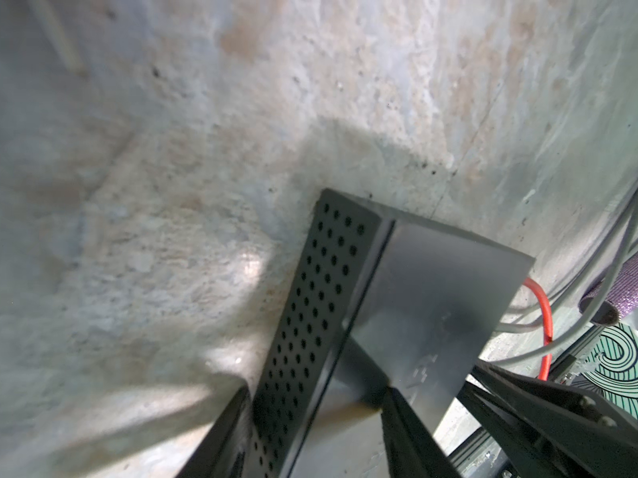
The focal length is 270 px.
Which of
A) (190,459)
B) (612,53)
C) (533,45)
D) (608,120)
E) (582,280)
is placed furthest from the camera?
(582,280)

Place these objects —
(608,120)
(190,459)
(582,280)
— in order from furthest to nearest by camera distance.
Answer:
(582,280), (608,120), (190,459)

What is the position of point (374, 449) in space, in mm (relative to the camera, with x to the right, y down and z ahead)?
(22, 78, 106)

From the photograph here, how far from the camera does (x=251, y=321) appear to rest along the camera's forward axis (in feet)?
0.269

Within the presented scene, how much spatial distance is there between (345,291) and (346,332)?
0.037ft

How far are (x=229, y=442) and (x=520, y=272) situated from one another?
12.5 centimetres

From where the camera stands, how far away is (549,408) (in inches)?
5.03

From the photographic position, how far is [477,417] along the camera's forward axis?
14.7 centimetres

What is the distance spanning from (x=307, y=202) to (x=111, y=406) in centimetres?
7.3

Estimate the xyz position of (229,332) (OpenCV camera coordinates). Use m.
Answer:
(-0.027, 0.026, 0.080)

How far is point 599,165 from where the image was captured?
0.185 meters

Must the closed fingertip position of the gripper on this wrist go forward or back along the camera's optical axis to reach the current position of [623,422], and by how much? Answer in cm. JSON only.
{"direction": "forward", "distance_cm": 3.5}

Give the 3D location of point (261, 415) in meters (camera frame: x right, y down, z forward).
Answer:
(-0.020, 0.056, 0.090)

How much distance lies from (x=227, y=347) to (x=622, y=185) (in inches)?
12.94

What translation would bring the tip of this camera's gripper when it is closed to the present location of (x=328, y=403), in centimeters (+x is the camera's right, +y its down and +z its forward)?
(0.5, -0.8, -1.5)

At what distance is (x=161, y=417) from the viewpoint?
78mm

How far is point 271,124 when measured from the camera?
0.063m

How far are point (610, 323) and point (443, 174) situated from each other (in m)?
0.379

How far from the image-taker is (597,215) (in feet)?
0.752

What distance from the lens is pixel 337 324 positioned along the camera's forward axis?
0.229 feet

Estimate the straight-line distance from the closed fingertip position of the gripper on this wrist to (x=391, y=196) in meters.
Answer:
0.072

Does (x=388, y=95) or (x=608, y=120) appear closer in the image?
(x=388, y=95)

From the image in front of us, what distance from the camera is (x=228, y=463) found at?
0.219 feet

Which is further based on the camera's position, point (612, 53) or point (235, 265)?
point (612, 53)

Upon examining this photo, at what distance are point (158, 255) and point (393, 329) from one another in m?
0.067

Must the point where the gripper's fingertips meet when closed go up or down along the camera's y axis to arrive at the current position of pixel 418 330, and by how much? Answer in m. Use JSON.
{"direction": "up", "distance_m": 0.025}

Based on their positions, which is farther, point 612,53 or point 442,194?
point 612,53
